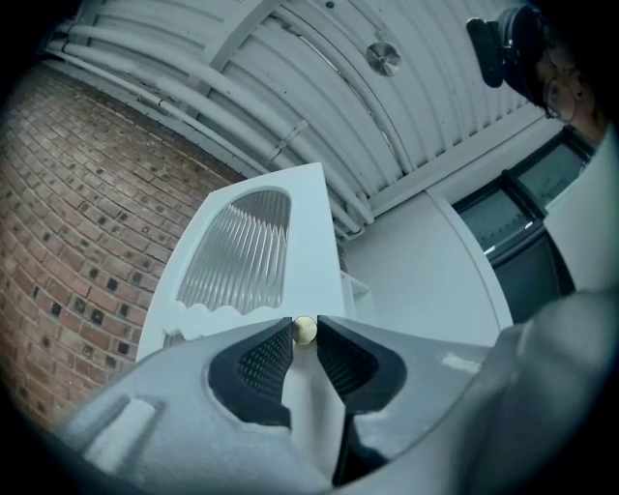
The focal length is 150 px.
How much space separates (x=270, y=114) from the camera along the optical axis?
2.076 ft

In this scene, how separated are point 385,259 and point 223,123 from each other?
1.586 m

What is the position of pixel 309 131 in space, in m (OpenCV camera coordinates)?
(0.022, -0.928, 1.026)

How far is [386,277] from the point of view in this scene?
1.173 metres

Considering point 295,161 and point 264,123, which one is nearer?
point 264,123

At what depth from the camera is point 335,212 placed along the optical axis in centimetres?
116.4

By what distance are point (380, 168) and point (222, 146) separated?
135.7 cm

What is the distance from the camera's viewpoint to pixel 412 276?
1018 mm

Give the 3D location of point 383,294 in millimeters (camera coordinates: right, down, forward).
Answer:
(649, 423, 1130)

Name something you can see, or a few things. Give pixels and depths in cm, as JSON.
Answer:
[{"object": "small brass knob", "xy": [303, 331], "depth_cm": 10.6}]

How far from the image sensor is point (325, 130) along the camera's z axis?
1006 millimetres

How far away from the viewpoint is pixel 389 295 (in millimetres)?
1090

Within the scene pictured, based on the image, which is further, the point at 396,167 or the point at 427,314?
the point at 396,167

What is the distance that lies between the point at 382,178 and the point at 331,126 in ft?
2.423

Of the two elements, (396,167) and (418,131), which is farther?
(396,167)

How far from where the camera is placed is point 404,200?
133.3 centimetres

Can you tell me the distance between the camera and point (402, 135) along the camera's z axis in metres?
0.974

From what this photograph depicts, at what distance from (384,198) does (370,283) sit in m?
0.868
